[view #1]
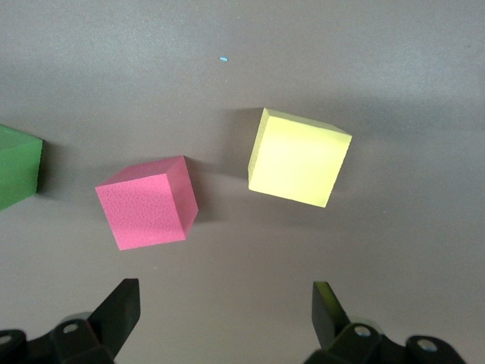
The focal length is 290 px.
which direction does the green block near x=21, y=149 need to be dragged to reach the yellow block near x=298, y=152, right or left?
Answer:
right
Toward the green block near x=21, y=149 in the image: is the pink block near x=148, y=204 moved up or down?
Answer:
up
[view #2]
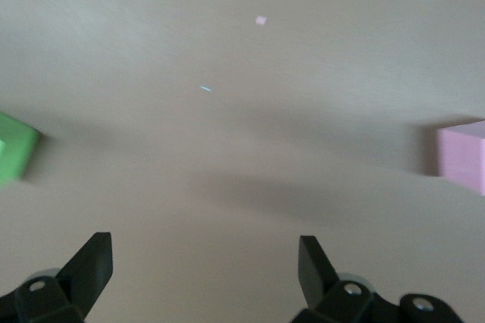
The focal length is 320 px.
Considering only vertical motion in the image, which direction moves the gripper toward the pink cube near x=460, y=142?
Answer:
up
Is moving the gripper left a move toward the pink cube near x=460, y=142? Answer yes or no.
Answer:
no
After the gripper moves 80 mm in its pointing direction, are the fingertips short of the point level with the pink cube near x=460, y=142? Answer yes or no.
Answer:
yes
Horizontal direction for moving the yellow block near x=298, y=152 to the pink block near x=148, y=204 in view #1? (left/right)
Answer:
left
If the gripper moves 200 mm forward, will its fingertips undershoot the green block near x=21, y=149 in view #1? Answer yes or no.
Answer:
no
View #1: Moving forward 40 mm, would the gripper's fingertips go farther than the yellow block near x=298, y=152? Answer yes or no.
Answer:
no
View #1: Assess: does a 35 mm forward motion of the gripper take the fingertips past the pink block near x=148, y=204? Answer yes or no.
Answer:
no
